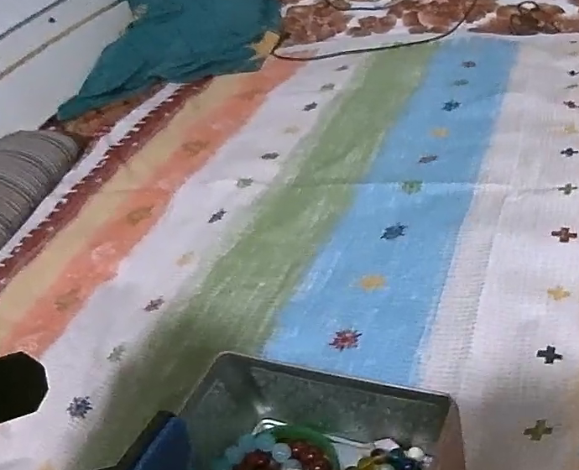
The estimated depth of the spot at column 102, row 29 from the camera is 1.205m.
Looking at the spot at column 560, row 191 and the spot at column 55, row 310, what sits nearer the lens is the spot at column 560, row 191.
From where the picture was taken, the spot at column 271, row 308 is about 0.400m away.
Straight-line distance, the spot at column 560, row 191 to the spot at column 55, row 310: 0.499m.
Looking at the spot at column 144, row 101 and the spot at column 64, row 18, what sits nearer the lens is the spot at column 144, row 101.
